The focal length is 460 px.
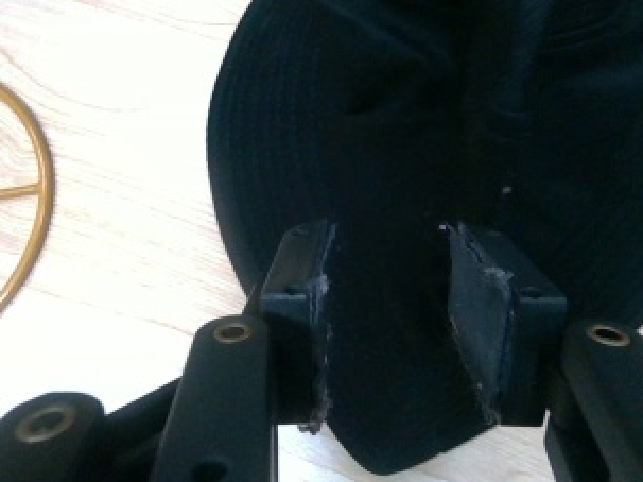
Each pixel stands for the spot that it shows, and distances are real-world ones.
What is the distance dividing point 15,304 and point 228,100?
0.451 feet

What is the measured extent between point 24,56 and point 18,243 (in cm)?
10.4

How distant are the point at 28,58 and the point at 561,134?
0.900 ft

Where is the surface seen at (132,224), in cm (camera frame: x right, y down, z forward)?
(-9.0, -0.8, 22.7)

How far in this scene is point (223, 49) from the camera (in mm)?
246

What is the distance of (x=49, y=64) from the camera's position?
25.2 centimetres

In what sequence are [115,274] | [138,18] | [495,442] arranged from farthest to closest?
[138,18] → [115,274] → [495,442]

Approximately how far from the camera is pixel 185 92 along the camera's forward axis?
0.794 ft

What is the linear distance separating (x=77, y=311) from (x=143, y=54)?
0.137 m

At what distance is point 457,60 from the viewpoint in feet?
0.665

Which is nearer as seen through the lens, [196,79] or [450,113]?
[450,113]

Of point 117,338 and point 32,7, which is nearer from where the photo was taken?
point 117,338

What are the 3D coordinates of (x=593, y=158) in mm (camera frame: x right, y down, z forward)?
(124, -38, 203)

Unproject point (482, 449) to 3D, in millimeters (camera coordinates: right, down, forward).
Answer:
(68, 88, 190)

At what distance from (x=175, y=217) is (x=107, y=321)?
0.185ft

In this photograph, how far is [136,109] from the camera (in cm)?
24.2

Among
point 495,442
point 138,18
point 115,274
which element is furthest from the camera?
point 138,18

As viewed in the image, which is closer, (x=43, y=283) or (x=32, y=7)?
(x=43, y=283)

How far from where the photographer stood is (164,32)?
252mm

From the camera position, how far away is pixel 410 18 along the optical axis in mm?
204

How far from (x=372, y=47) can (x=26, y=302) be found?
198 millimetres

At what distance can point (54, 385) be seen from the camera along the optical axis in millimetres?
211

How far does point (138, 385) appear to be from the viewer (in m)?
0.208
